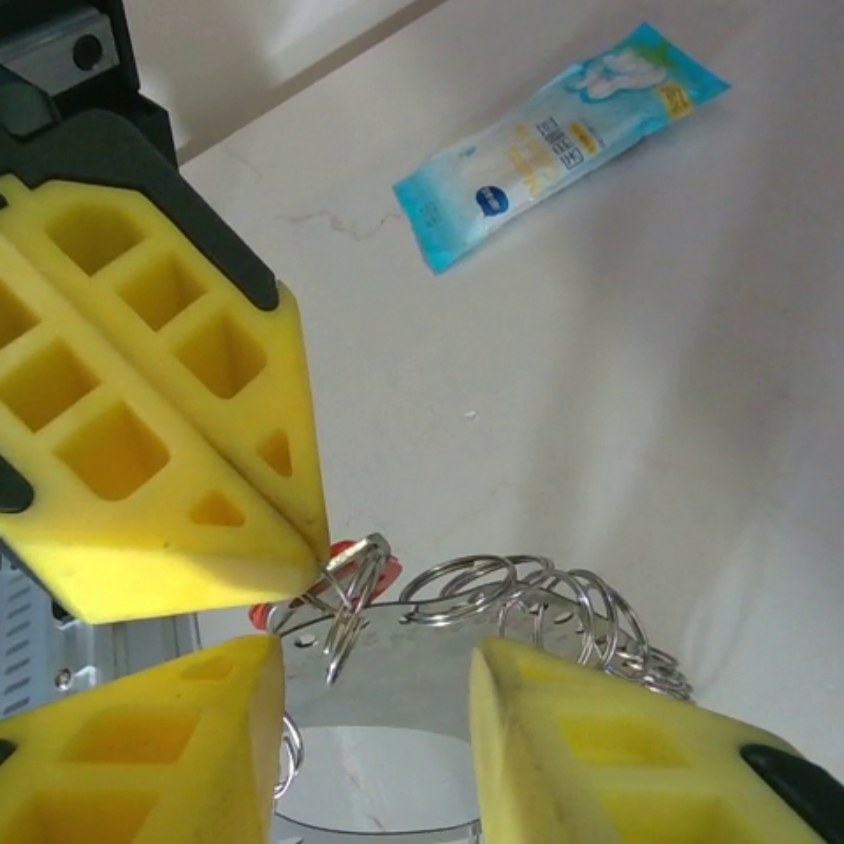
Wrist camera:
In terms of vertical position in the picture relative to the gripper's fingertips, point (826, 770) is further down.
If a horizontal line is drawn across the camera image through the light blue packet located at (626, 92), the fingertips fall below it.
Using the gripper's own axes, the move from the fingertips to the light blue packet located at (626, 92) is 13.6 centimetres right, 6.5 centimetres up and 34.5 centimetres forward.
